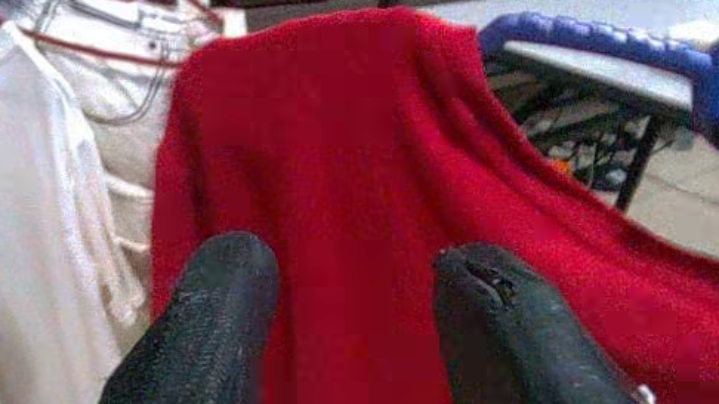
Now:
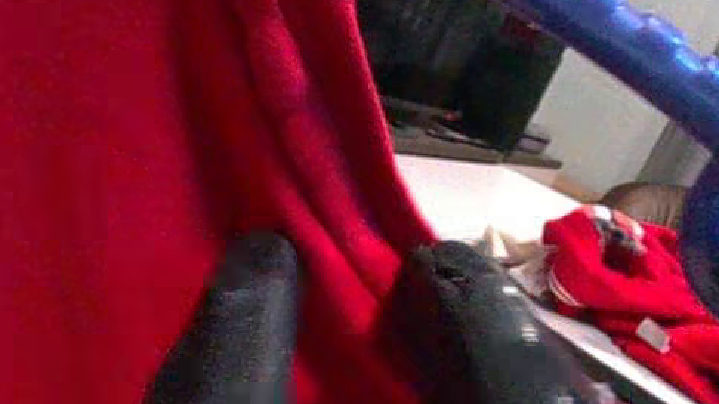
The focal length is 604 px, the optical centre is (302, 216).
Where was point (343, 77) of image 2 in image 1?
moved
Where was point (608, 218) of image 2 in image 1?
out of view
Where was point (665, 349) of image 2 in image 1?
out of view
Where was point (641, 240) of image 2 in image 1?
out of view
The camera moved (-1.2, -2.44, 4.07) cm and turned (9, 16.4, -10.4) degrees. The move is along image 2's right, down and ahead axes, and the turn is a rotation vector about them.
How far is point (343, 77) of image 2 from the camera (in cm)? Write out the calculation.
Match in image 1: it moved, so can't triangulate
Estimated depth ≈ 8.4 cm
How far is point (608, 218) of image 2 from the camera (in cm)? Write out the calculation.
Match in image 1: out of view, so can't triangulate
Estimated depth ≈ 56.0 cm
